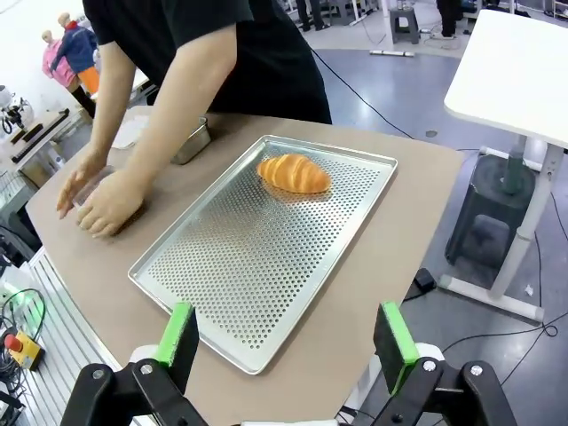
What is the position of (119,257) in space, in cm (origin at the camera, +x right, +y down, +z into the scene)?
(-31.7, 7.4, 55.6)

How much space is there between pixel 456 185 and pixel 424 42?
2533 mm

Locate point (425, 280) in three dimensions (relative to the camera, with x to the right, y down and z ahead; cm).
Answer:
(58.2, 25.1, 122.2)

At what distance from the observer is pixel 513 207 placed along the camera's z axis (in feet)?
3.014

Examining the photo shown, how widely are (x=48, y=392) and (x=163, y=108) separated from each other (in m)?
0.699

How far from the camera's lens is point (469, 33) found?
3.145 metres

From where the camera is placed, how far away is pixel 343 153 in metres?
0.580

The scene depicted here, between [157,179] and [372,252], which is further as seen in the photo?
[157,179]

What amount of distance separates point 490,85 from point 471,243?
865 mm

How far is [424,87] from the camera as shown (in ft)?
7.873

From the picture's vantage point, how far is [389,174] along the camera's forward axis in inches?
20.27

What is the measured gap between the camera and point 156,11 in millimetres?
521

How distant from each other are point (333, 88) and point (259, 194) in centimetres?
245.7

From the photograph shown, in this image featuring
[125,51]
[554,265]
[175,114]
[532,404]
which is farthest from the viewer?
[554,265]

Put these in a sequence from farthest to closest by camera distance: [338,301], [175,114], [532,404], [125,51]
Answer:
[532,404]
[125,51]
[175,114]
[338,301]

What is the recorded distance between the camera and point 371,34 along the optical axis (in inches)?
144.32

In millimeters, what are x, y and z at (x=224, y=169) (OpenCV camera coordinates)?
(-126, -102, 653)

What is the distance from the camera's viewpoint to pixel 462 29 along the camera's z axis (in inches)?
128.91

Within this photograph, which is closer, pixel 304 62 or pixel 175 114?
pixel 175 114

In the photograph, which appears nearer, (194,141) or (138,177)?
(138,177)

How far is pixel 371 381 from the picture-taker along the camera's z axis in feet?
3.417

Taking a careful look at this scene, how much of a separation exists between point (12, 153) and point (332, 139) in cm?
205.0

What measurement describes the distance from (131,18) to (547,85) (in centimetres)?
103.8
